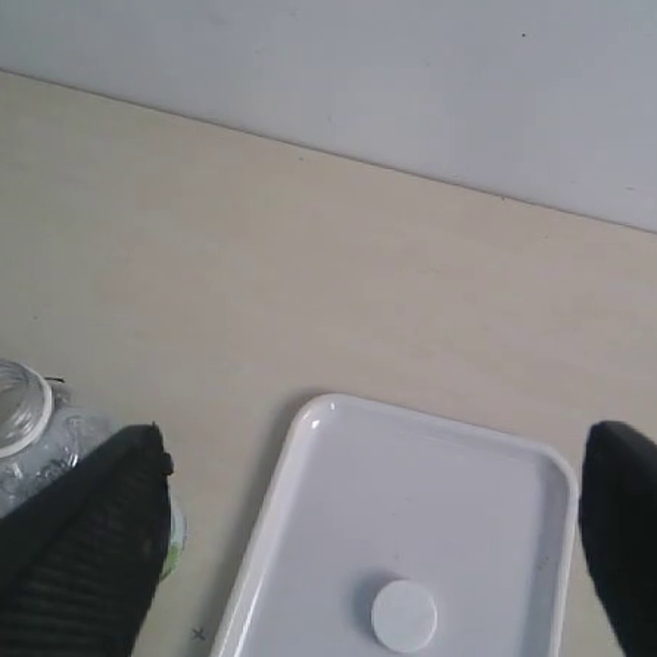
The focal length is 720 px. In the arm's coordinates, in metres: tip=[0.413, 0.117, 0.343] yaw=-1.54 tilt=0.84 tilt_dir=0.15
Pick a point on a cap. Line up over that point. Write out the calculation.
Cap: pixel (404, 617)
Spot straight below the gripper: (434, 608)
Offset right in the picture ≈ -0.017 m
Offset up in the picture ≈ -0.005 m
Picture right, in the arm's axes = (cos(yaw), sin(yaw)) = (cos(-1.54), sin(-1.54)) = (0.031, -1.000)
Picture up, in the arm's axes = (-sin(yaw), cos(yaw)) = (1.000, 0.031)
Move = offset right · picture right + offset up · picture up = -0.017 · (0.031, -1.000) + (-0.005) · (1.000, 0.031) = (-0.006, 0.017) m
Goal = tip + move = (0.413, 0.117) + (-0.006, 0.017) = (0.407, 0.134) m
Length of the move = √((-0.006)² + 0.017²) = 0.018 m
Lined up before moving (within 0.02 m)? 0.018 < 0.02, so yes
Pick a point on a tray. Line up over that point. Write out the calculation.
Tray: pixel (460, 488)
Spot straight below the gripper: (434, 608)
Offset right in the picture ≈ 0.020 m
Offset up in the picture ≈ 0.073 m
Picture right, in the arm's axes = (cos(yaw), sin(yaw)) = (cos(-1.54), sin(-1.54)) = (0.031, -1.000)
Picture up, in the arm's axes = (-sin(yaw), cos(yaw)) = (1.000, 0.031)
Move = offset right · picture right + offset up · picture up = 0.020 · (0.031, -1.000) + 0.073 · (1.000, 0.031) = (0.074, -0.018) m
Goal = tip + move = (0.413, 0.117) + (0.074, -0.018) = (0.487, 0.099) m
Length of the move = √(0.074² + (-0.018)²) = 0.076 m
Lined up before moving (within 0.02 m)? 0.076 ≥ 0.02, so no
